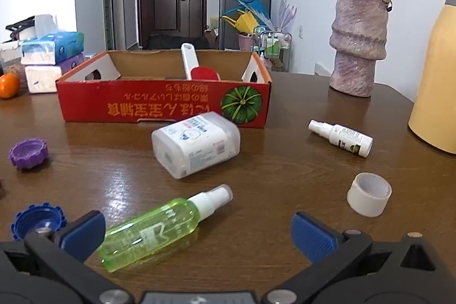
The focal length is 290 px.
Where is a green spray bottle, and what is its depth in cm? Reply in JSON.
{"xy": [139, 237], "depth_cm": 20.5}
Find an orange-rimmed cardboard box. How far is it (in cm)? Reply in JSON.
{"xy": [114, 86], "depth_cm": 39.9}
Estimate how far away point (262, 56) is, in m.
2.025
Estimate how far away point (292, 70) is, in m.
2.012
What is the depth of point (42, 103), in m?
0.516
